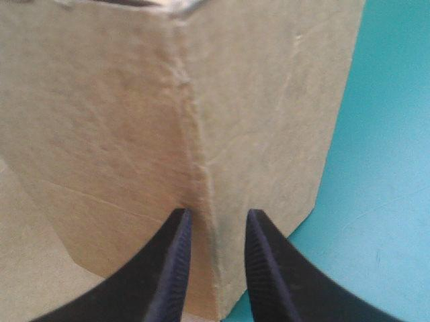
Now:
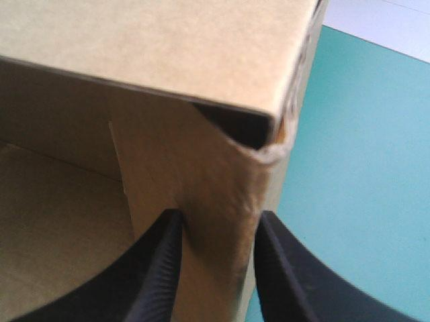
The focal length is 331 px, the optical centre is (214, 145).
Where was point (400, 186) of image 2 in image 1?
out of view
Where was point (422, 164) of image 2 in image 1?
out of view
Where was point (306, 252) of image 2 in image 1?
on the gripper
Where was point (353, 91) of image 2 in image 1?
out of view
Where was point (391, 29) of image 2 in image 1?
out of view
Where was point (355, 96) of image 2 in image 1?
out of view
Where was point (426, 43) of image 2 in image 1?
out of view
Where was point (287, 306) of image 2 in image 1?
on the gripper
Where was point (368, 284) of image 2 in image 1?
out of view
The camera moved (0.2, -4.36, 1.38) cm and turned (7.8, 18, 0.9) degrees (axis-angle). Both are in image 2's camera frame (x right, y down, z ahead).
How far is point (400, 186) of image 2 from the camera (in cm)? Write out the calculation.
In image 1: out of view, so can't triangulate
Depth ≈ 29.7 cm
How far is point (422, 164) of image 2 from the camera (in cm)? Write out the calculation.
In image 1: out of view, so can't triangulate
Depth ≈ 31.1 cm
